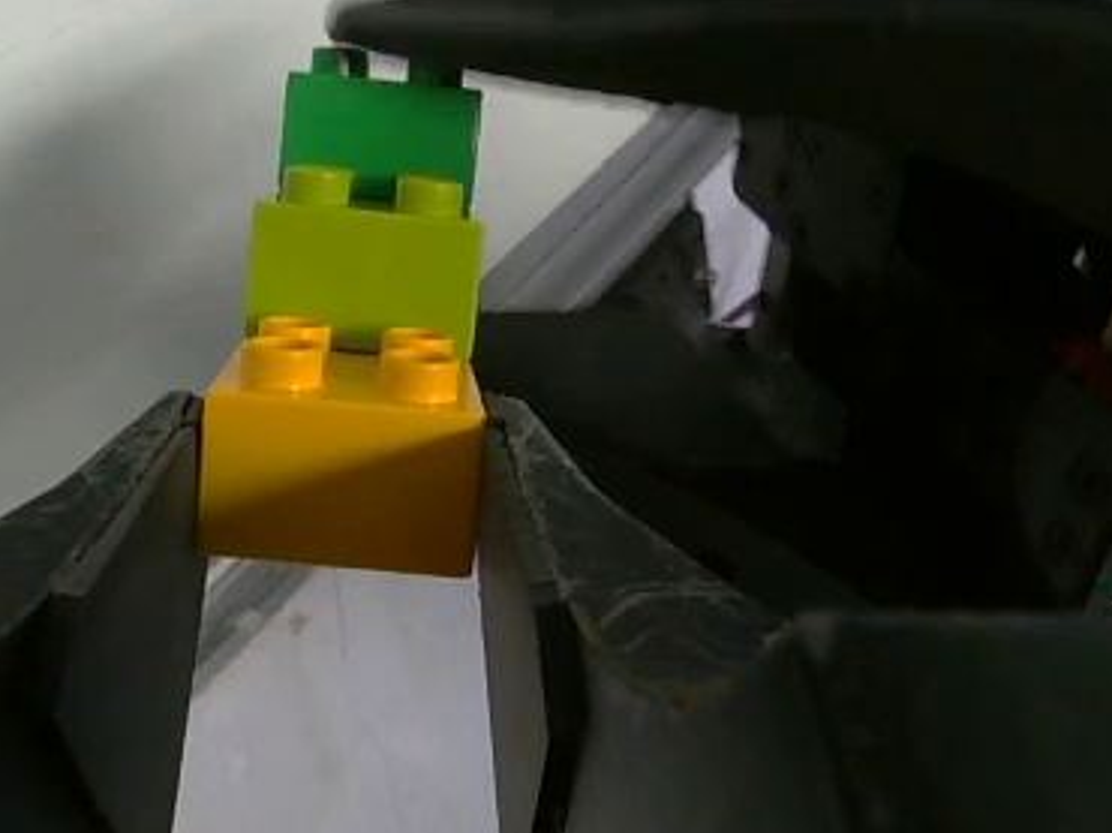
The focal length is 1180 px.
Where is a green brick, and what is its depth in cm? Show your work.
Position in the image: (386, 130)
Opposite edges: (283, 117), (476, 141)
Apparent span = √((476 − 283)² + (141 − 117)²) = 194 px
True span ≈ 3.1 cm
Depth = focal length × true span ÷ apparent span = 1180 × 3.1 ÷ 194 = 18.9 cm
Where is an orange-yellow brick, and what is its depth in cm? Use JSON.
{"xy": [332, 473], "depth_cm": 13.7}
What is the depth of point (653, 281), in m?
0.58
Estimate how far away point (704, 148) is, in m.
0.61
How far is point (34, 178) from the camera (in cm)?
30.8
